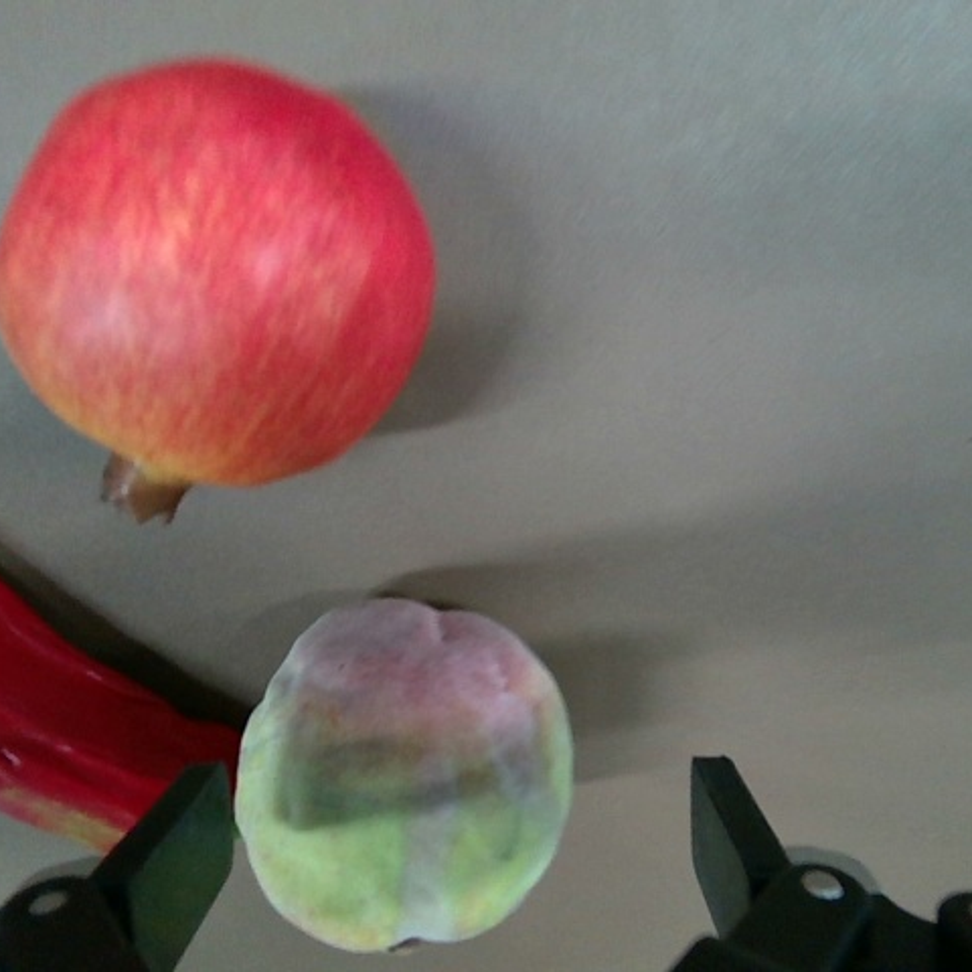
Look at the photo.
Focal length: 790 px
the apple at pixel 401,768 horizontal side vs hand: left
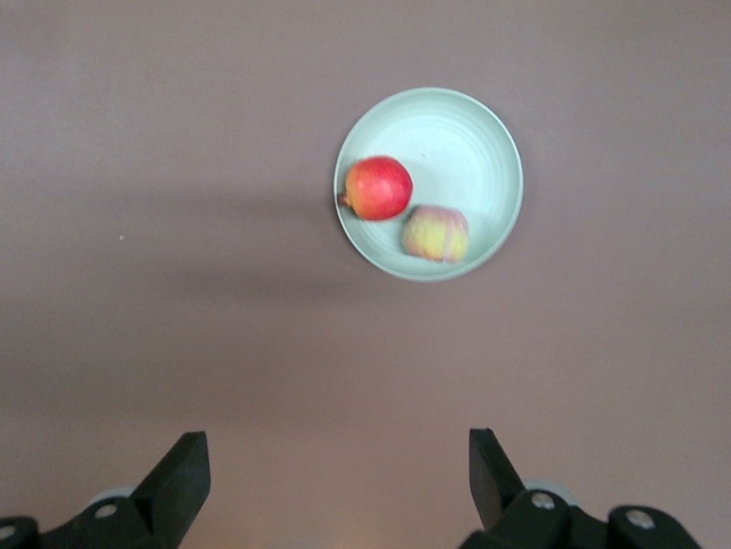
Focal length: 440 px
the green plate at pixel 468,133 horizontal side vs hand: right
